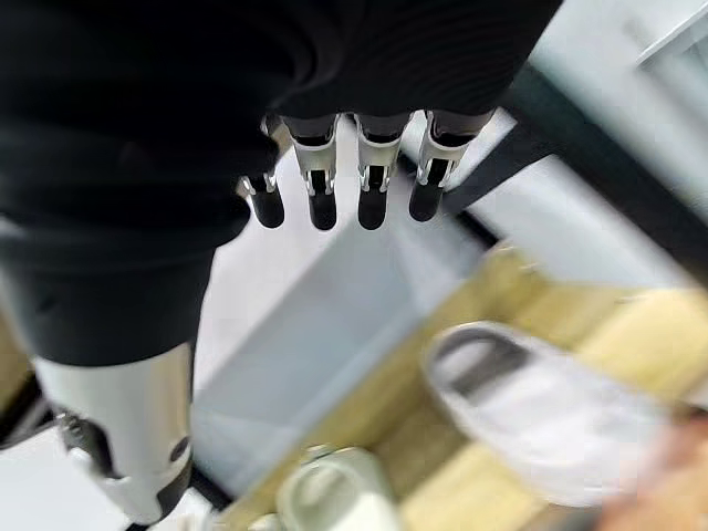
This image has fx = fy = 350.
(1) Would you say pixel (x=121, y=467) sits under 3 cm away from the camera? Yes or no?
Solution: no
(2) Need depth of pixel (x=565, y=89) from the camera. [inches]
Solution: 6.3 in
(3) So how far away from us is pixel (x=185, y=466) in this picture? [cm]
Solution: 8.3 cm
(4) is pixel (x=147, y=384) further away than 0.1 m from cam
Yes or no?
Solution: no
